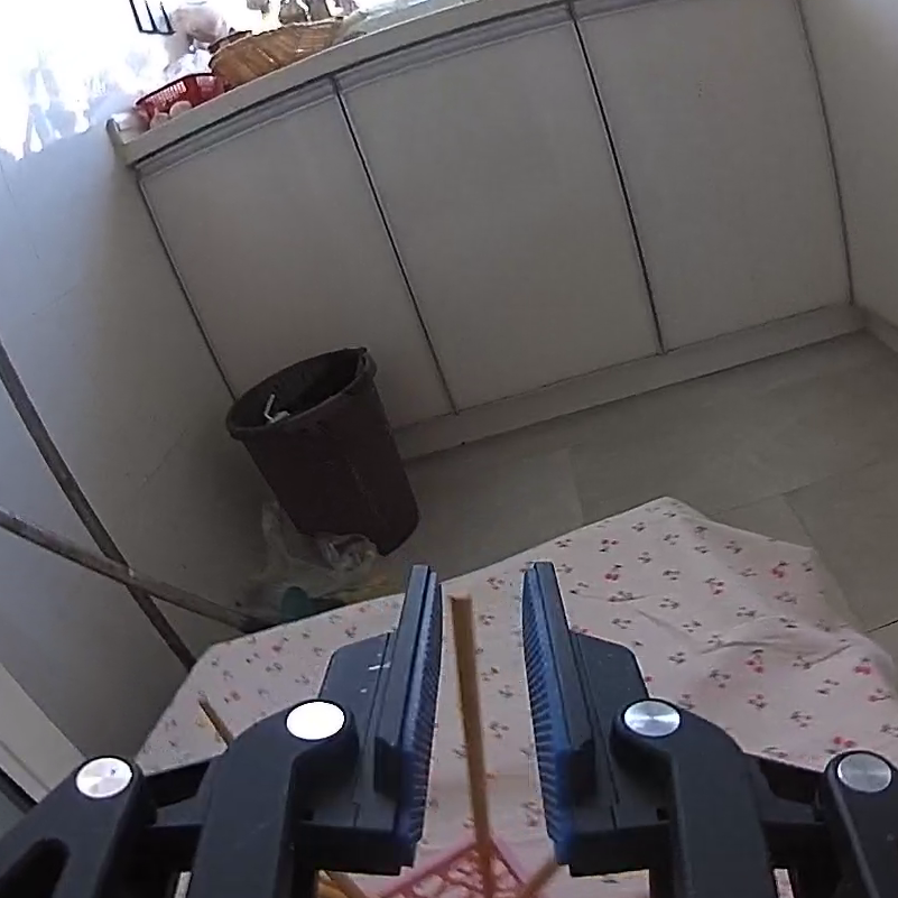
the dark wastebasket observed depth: 101.9 cm
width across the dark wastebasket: 21.3 cm
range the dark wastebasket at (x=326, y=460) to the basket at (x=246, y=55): 75.1 cm
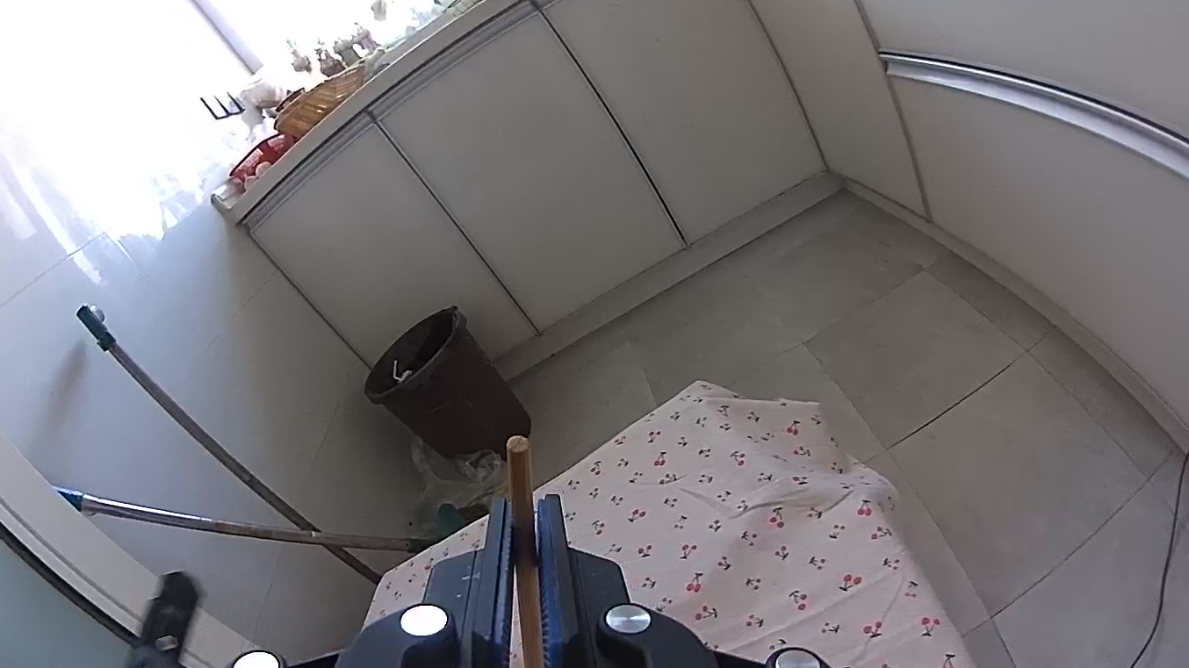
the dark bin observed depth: 104.8 cm
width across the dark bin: 21.4 cm
